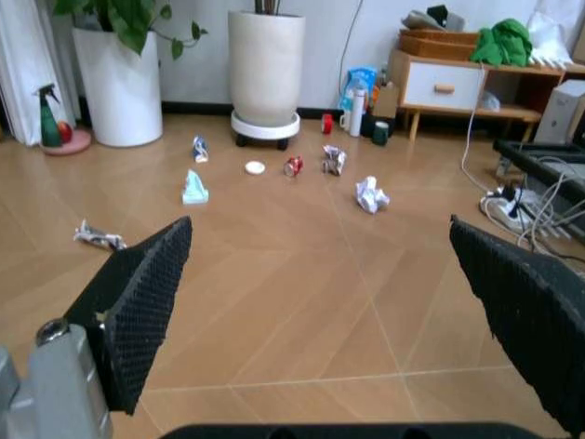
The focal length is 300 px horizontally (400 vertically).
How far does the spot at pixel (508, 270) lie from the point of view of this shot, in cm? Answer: The spot at pixel (508, 270) sits about 9.2 centimetres away.
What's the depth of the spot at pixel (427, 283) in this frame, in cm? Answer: 96.3 centimetres.
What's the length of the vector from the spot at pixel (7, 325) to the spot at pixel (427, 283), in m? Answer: Approximately 1.167 metres.
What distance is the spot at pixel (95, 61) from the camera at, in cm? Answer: I'd estimate 136.0 centimetres.
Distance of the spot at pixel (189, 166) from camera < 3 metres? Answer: Yep.
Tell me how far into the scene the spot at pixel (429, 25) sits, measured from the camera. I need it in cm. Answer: Its depth is about 174.6 centimetres.
